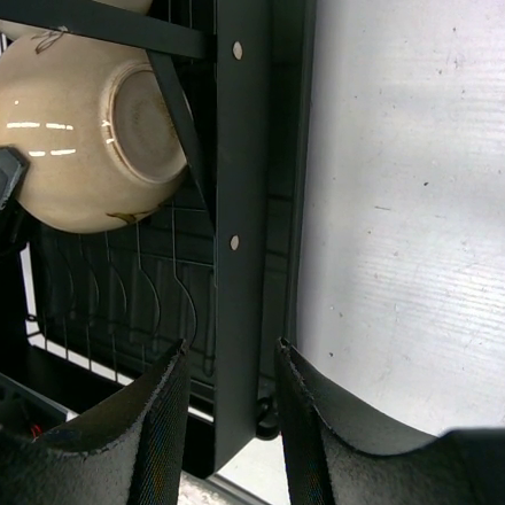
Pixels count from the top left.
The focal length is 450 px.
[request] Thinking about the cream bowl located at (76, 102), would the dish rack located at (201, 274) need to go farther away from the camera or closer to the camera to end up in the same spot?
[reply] closer
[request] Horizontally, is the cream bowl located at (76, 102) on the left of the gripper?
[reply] yes
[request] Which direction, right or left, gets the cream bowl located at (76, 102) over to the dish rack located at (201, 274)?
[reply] right
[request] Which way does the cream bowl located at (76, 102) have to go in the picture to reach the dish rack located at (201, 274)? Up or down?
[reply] down
